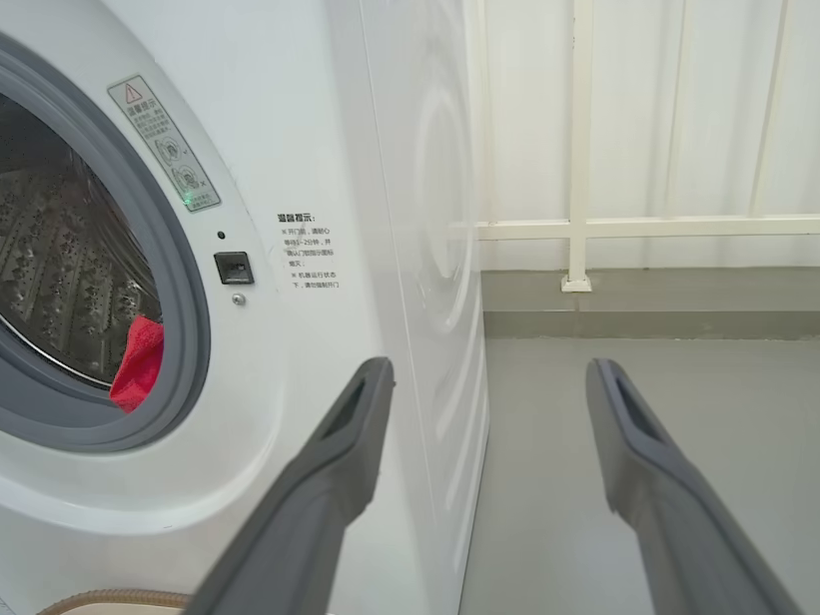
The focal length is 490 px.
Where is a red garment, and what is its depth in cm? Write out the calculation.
Location: (143, 354)
Opposite edges: (125, 412), (153, 321)
Size in the image = √((153 − 125)² + (412 − 321)²) = 95 px
Physical size ≈ 7.7 cm
Distance from the camera = focal length × physical size / size in the image = 490 × 7.7 / 95 = 39.7 cm
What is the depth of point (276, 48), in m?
0.231
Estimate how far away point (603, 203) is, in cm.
109.2
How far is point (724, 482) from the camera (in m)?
0.679
